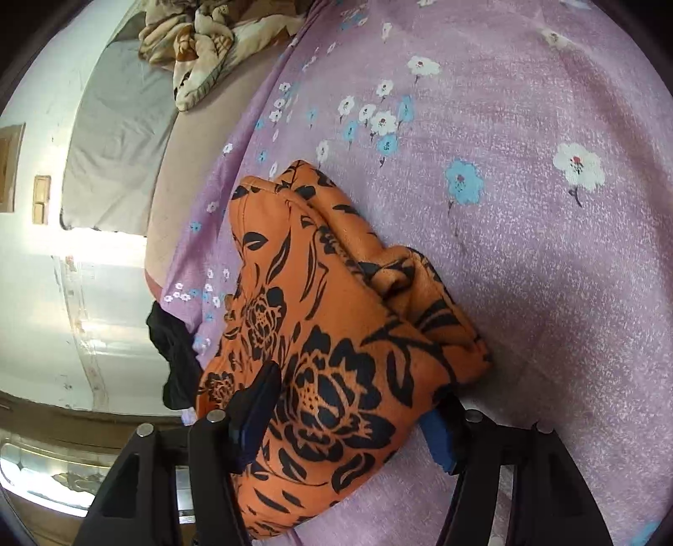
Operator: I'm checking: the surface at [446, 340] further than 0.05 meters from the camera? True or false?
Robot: true
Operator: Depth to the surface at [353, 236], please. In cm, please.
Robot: I'd estimate 12.9 centimeters.
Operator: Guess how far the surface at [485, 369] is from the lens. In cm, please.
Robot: Estimated at 8.3 centimeters.
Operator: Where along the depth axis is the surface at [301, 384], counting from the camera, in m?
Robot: Roughly 0.100 meters from the viewpoint.
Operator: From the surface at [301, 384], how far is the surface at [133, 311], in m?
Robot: 1.008 meters
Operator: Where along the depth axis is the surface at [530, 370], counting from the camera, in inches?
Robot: I'd say 2.8 inches.
